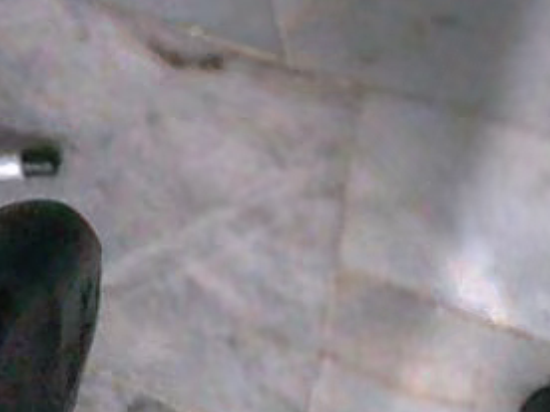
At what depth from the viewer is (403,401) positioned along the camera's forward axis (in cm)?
62.3

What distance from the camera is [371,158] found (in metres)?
0.655

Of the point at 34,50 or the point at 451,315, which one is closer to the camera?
the point at 451,315

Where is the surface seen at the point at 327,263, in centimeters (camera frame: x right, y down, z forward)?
(4.3, 4.7, 65.2)

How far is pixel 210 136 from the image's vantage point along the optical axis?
2.284 feet

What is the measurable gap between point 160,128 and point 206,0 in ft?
0.393

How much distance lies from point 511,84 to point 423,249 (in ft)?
0.485

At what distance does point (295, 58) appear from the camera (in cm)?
68.5

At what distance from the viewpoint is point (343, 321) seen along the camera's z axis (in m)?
0.643

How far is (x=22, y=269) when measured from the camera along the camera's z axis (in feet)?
0.270

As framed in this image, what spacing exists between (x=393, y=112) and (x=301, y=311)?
178mm

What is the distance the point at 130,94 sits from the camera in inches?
28.47

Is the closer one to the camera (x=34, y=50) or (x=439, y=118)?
(x=439, y=118)

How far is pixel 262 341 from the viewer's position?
2.163 feet

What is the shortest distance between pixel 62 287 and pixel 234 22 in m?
0.641

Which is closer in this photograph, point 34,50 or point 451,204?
point 451,204

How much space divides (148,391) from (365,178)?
0.254 m

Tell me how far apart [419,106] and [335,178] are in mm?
89

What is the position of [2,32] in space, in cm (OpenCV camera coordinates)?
(-25.5, -16.3, 77.1)

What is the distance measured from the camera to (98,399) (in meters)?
0.692

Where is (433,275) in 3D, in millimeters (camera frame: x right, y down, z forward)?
(124, 55, 629)
